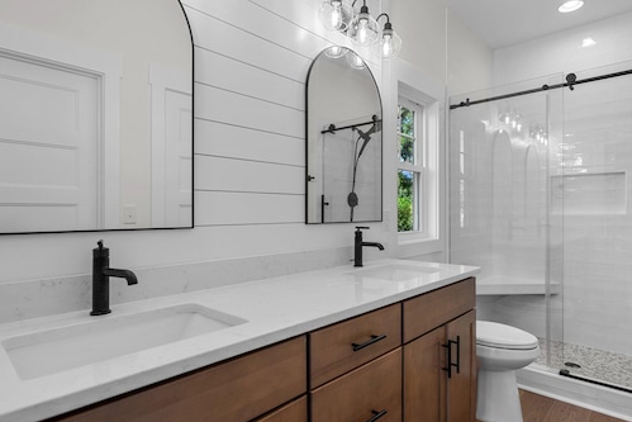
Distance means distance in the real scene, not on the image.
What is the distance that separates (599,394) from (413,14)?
8.66ft

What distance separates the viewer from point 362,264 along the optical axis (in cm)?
203

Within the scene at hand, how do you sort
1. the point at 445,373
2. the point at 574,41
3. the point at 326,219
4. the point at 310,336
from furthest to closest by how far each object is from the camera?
the point at 574,41, the point at 326,219, the point at 445,373, the point at 310,336

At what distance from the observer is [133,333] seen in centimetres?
112

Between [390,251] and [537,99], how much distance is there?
1636 mm

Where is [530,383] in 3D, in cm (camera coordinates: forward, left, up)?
(256, -141, -114)

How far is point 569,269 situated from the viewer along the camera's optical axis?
2997 mm

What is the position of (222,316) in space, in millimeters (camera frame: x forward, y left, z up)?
(1118, 261, -294)

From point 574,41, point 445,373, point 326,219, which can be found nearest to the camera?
point 445,373

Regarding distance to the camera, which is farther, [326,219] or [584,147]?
[584,147]

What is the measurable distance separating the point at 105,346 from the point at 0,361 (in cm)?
28

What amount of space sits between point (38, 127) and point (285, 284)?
0.92 meters

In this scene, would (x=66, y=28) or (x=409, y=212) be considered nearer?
(x=66, y=28)

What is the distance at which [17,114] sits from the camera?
1055mm

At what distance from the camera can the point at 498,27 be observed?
327 centimetres

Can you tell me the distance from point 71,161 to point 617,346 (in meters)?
3.52

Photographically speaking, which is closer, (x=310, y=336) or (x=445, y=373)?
(x=310, y=336)

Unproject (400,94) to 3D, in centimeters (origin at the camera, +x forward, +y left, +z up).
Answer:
(265, -58, 79)

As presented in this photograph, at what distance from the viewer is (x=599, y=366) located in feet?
8.51

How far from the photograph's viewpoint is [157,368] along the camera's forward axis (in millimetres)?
724

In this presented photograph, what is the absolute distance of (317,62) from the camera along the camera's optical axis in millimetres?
1907

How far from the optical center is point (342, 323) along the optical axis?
1.14m

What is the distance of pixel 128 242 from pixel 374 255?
1324 mm
